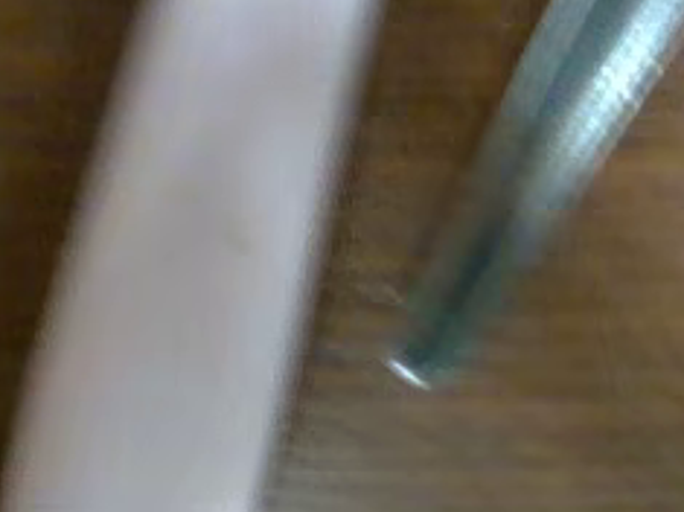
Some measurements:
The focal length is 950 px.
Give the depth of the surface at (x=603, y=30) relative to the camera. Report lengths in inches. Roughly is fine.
approximately 3 in
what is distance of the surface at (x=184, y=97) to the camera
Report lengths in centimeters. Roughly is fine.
approximately 8 cm
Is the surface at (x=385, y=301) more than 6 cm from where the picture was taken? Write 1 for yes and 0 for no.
1
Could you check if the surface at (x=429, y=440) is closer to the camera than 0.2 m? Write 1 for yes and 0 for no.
1
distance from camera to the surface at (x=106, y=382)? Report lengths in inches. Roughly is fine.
approximately 3 in
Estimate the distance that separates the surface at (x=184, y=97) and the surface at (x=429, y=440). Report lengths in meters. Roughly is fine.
approximately 0.04 m
